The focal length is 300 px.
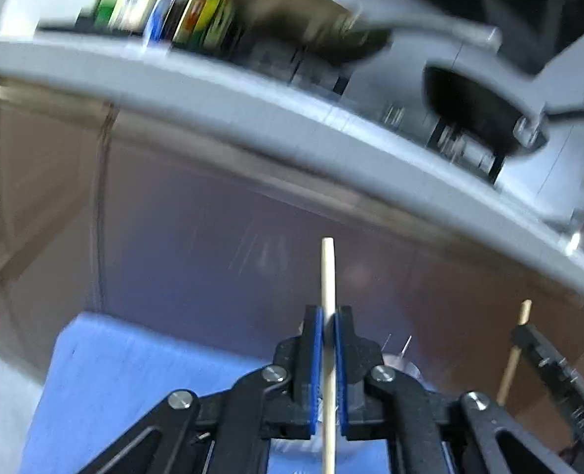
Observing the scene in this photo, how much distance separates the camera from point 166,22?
415 mm

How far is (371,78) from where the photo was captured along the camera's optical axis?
0.703 metres

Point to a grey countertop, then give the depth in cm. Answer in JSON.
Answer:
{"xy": [244, 99], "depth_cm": 22.6}

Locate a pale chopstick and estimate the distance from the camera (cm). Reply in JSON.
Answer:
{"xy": [328, 277], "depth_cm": 12.8}

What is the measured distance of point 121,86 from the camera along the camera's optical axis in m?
0.214

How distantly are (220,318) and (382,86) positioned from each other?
69.2 cm

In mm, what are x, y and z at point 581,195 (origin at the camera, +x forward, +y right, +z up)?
(846, 1234, 180)

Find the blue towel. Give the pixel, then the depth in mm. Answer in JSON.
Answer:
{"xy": [101, 376], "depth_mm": 291}

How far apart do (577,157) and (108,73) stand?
1409 mm

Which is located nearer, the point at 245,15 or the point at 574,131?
the point at 245,15

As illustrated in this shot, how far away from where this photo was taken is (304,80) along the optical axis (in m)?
0.505

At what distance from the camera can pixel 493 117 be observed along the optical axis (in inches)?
16.09

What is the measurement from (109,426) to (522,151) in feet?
2.538

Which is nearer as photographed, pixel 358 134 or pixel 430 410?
pixel 430 410

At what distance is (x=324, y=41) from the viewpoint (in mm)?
398

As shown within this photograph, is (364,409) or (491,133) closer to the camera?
(364,409)

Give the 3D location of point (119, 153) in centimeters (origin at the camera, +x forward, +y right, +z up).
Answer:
(25.3, -17.0, 7.9)

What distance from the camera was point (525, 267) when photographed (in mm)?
330

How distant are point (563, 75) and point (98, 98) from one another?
1244 millimetres

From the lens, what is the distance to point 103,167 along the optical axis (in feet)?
0.852
